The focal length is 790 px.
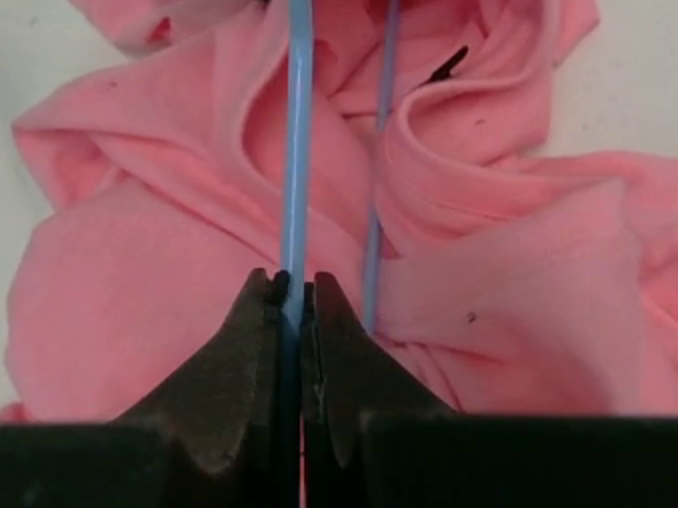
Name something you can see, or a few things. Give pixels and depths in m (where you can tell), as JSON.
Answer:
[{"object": "t-shirt", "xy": [169, 285], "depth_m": 0.225}, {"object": "hanger", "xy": [301, 67]}]

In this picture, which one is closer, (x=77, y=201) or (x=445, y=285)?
(x=445, y=285)

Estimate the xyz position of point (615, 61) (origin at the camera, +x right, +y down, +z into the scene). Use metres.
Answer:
(0.091, -0.064, 0.259)

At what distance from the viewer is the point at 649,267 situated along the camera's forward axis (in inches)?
8.54

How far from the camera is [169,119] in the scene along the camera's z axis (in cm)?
24.3

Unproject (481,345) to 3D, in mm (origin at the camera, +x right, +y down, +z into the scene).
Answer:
(34, 21, 195)

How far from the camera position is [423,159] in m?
0.218

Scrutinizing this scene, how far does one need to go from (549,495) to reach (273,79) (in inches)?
7.86

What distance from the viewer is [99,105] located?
0.806 feet

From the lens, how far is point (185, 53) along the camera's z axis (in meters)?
0.250

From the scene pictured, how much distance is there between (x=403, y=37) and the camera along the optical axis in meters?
0.252

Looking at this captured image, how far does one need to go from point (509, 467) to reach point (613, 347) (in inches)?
5.93

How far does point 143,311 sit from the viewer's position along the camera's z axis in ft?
0.723

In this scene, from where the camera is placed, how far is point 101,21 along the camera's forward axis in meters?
0.298

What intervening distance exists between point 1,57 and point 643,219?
285mm

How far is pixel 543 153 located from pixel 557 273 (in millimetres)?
81

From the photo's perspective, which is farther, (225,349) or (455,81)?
(455,81)

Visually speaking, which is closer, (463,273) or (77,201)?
(463,273)
